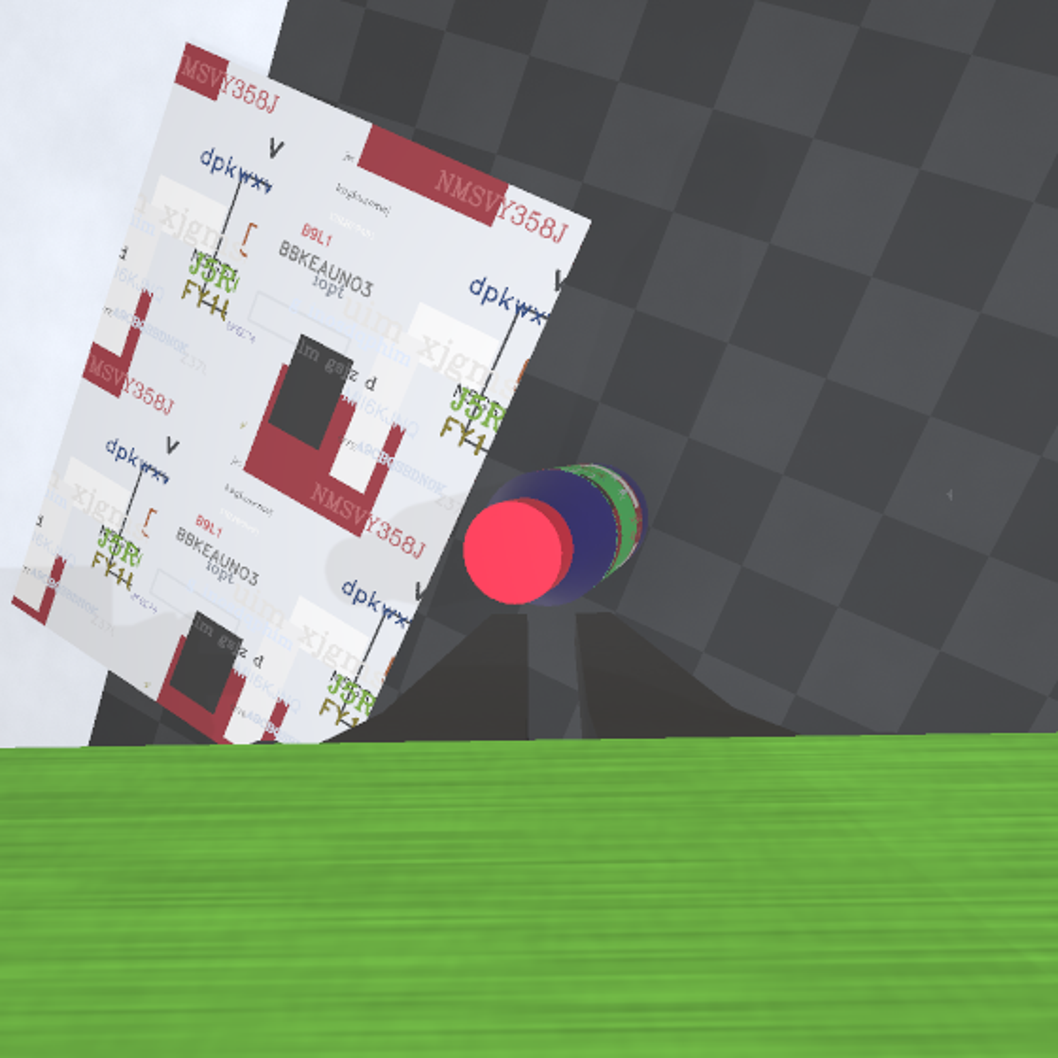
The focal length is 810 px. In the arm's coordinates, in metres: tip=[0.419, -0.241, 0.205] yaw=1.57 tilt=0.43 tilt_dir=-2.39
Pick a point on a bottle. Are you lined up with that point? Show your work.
Bottle: at (556, 533)
Spot straight below the gripper: (713, 494)
Offset right in the picture ≈ -0.035 m
Offset up in the picture ≈ -0.004 m
Picture right, in the arm's axes = (cos(yaw), sin(yaw)) = (cos(1.57), sin(1.57)) = (0.001, 1.000)
Picture up, in the arm's axes = (-sin(yaw), cos(yaw)) = (-1.000, 0.001)
Move = offset right * picture right + offset up * picture up = -0.035 * (0.001, 1.000) + (-0.004) * (-1.000, 0.001) = (0.004, -0.035) m
New position = tip + move = (0.419, -0.241) + (0.004, -0.035) = (0.423, -0.276) m
Length of the move = sqrt(0.004^2 + (-0.035)^2) = 0.035 m
Lined up (within 0.02 m)? 0.035 >= 0.02, so no
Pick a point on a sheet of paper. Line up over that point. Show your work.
Sheet of paper: at (284, 405)
Spot straight below the gripper: (713, 494)
Offset right in the picture ≈ -0.194 m
Offset up in the picture ≈ 0.039 m
Picture right, in the arm's axes = (cos(yaw), sin(yaw)) = (cos(1.57), sin(1.57)) = (0.001, 1.000)
Picture up, in the arm's axes = (-sin(yaw), cos(yaw)) = (-1.000, 0.001)
Move = offset right * picture right + offset up * picture up = -0.194 * (0.001, 1.000) + 0.039 * (-1.000, 0.001) = (-0.039, -0.194) m
New position = tip + move = (0.419, -0.241) + (-0.039, -0.194) = (0.380, -0.435) m
Length of the move = sqrt((-0.039)^2 + (-0.194)^2) = 0.198 m
Lined up already (within 0.02 m)? 0.198 >= 0.02, so no
